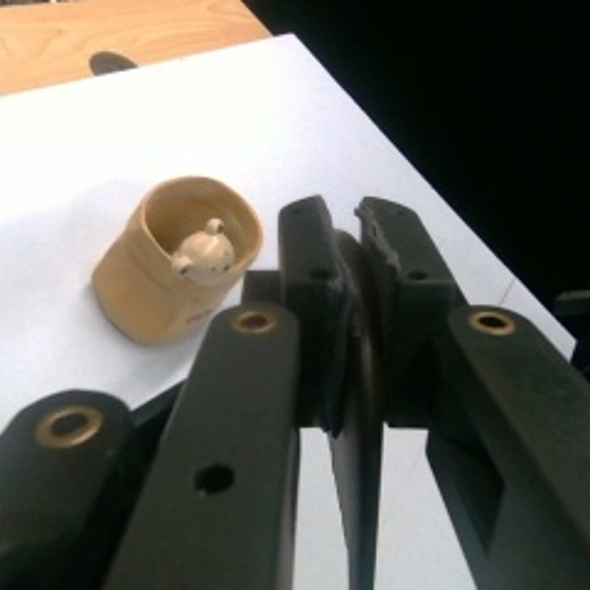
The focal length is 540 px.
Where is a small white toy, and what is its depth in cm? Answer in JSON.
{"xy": [205, 256], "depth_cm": 26.2}
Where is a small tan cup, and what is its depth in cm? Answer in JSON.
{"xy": [156, 303], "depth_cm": 29.8}
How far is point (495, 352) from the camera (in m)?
0.07
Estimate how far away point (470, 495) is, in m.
0.07
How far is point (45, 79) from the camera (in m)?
0.42
